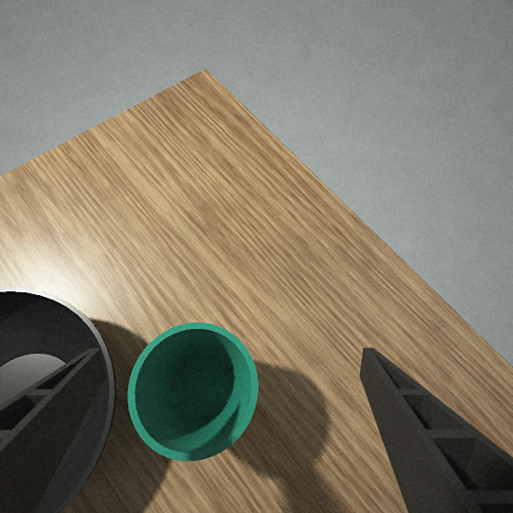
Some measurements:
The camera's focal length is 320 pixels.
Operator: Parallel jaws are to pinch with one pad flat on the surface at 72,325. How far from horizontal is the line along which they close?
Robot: About 38 deg.
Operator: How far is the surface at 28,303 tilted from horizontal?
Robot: About 63 deg.
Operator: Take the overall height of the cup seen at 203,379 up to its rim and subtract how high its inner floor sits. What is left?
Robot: About 5 centimeters.
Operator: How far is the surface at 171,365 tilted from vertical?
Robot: About 7 deg.
